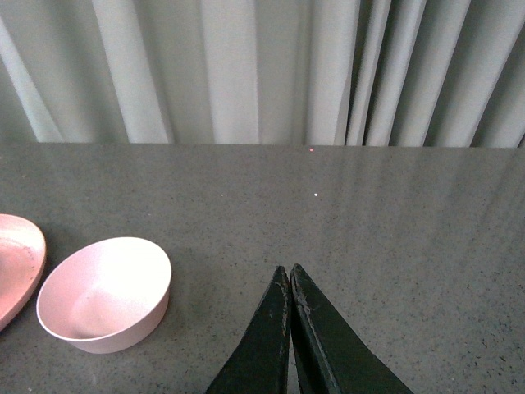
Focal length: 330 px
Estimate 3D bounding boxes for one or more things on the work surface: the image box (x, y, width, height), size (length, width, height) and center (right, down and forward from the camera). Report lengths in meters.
- pink plate: [37, 237, 134, 116], [0.122, 0.116, 0.042], [-0.150, 0.100, 0.328] m

